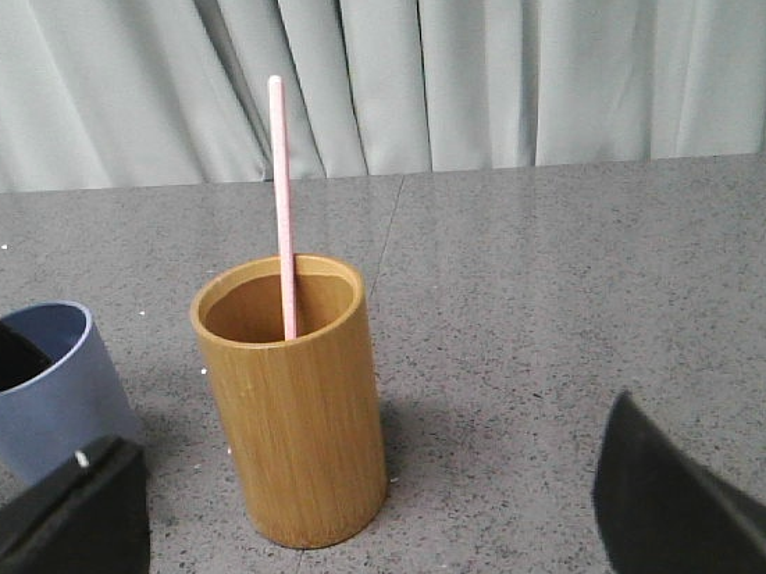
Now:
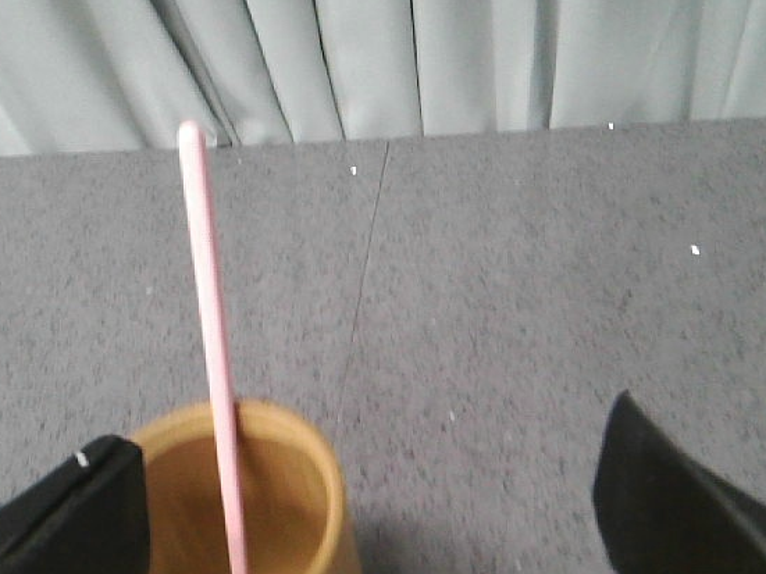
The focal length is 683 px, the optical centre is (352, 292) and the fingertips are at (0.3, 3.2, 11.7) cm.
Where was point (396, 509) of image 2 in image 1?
[401, 393]
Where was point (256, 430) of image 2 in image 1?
[306, 268]
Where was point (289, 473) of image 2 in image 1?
[326, 302]
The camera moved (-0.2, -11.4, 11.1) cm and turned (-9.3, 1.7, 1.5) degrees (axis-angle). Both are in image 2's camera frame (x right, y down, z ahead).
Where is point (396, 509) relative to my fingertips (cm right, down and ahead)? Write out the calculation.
Match in image 1: (401, 393)
Lens distortion: small
Without the rotation = (401, 393) rotated by (9.3, -1.7, -1.5) degrees = (381, 280)
Disparity in y = 280 - 509 = -229 px
Pixels from centre = 280 - 292 = -12 px
Depth = (focal length · move down - pixels from centre · move ahead) / disparity = (683 · (-11.4) - (-12) · 11.1) / (-229) = (-7786.2 - (-133.2)) / (-229) = -7653 / (-229) = 33.4 cm
Right of the camera = (x - centre x) · depth / focal length = (396 - 352) · 33.4 / 683 = 2.2 cm
Down from the camera = (y - centre y) · depth / focal length = (509 - 292) · 33.4 / 683 = 10.6 cm
From the fingertips = (right, down, depth) - fingertips = (2.2, 10.6, 33.4) - (0.3, 3.2, 11.7) = (1.9, 7.4, 21.7) cm
Is that point where the fingertips would close? no
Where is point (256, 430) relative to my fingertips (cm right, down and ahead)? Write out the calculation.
Match in image 1: (306, 268)
Lens distortion: small
Without the rotation = (306, 268) rotated by (9.3, -1.7, -1.5) degrees = (282, 157)
Disparity in y = 157 - 430 = -273 px
Pixels from centre = 157 - 292 = -135 px
Depth = (focal length · move down - pixels from centre · move ahead) / disparity = (683 · (-11.4) - (-135) · 11.1) / (-273) = (-7786.2 - (-1498.5)) / (-273) = -6287.7 / (-273) = 23.0 cm
Right of the camera = (x - centre x) · depth / focal length = (256 - 352) · 23.0 / 683 = -3.2 cm
Down from the camera = (y - centre y) · depth / focal length = (430 - 292) · 23.0 / 683 = 4.6 cm
From the fingertips = (right, down, depth) - fingertips = (-3.2, 4.6, 23.0) - (0.3, 3.2, 11.7) = (-3.5, 1.4, 11.3) cm
Is that point where the fingertips would close? no
